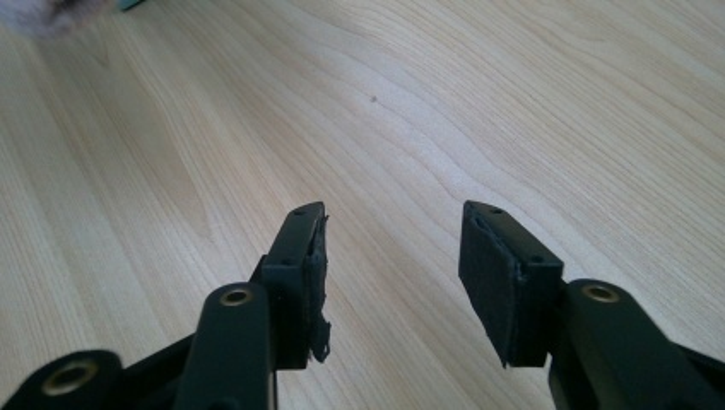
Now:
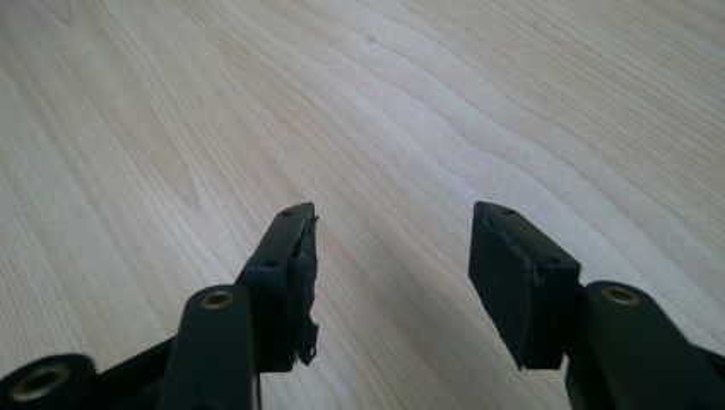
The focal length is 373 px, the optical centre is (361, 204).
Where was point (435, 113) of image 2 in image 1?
[425, 170]
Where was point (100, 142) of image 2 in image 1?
[125, 176]
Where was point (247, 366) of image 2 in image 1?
on the gripper
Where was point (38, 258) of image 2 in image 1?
[64, 279]
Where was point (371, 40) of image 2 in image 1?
[373, 100]
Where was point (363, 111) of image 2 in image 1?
[362, 164]
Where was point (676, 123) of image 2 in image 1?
[632, 193]
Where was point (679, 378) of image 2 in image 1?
on the gripper
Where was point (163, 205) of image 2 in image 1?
[179, 237]
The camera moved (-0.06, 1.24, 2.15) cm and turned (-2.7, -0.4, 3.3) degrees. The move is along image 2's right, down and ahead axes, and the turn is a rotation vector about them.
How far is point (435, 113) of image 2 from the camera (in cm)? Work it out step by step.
Same point in image 1: (425, 170)
Lens distortion: small
Corrected for the turn = (425, 170) rotated by (2.7, 0.4, -3.3) degrees = (425, 148)
Shift in y = 148 − 113 = 35 px
Pixels from centre = 148 − 204 = -56 px
Depth = (focal length × move down − pixels from centre × move ahead) ÷ shift = (373 × 1.24 − (-56) × 2.15) ÷ 35 = (462.52 − (-120.4)) ÷ 35 = 582.92 ÷ 35 = 16.7 cm
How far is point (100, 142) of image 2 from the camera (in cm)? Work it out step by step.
Same point in image 1: (125, 176)
Lens distortion: small
Corrected for the turn = (125, 176) rotated by (2.7, 0.4, -3.3) degrees = (126, 172)
Shift in y = 172 − 142 = 30 px
Pixels from centre = 172 − 204 = -32 px
Depth = (focal length × move down − pixels from centre × move ahead) ÷ shift = (373 × 1.24 − (-32) × 2.15) ÷ 30 = (462.52 − (-68.8)) ÷ 30 = 531.32 ÷ 30 = 17.7 cm
